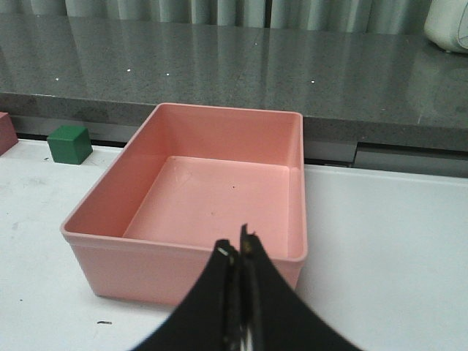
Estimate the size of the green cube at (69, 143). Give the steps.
Real size ≈ 6.6 cm
Edge pixels: (69, 126), (69, 163)
Size in pixels = 163 − 126 = 37 px
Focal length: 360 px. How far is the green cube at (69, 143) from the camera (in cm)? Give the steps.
Depth = focal length × real size ÷ size in pixels = 360 × 6.6 ÷ 37 = 64.2 cm
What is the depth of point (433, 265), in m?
0.45
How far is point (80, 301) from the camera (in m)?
0.40
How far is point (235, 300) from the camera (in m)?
0.09
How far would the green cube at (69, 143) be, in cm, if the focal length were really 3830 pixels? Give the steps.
Depth = focal length × real size ÷ size in pixels = 3830 × 6.6 ÷ 37 = 683.2 cm
